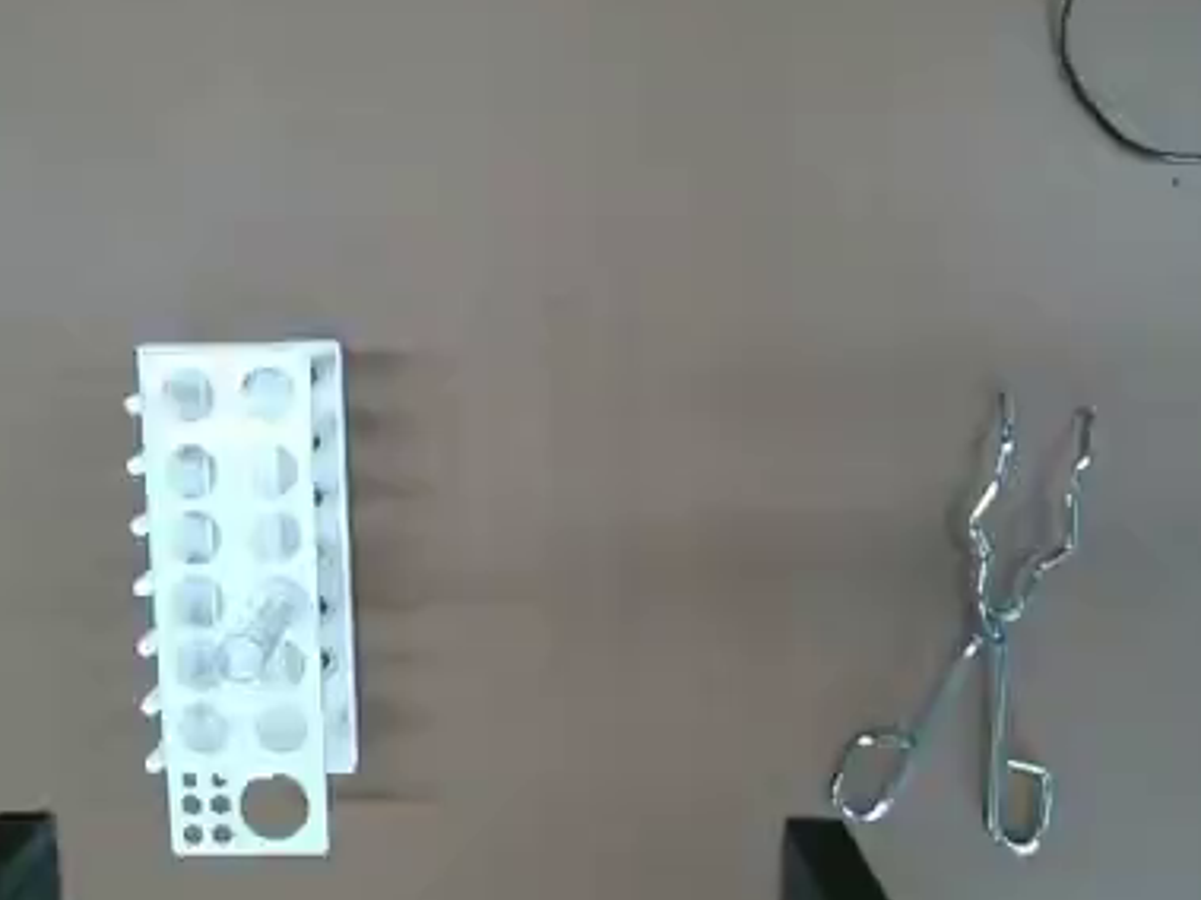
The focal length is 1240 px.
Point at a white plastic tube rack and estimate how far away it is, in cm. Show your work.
Position in the image: (245, 597)
Edge pixels: (233, 345), (254, 855)
Size in the image = √((254 - 233)² + (855 - 345)²) = 510 px
True size ≈ 22.4 cm
Depth = focal length · true size / size in the image = 1240 · 22.4 / 510 = 54.5 cm
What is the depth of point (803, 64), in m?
0.58
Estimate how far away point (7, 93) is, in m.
0.60
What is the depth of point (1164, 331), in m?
0.60
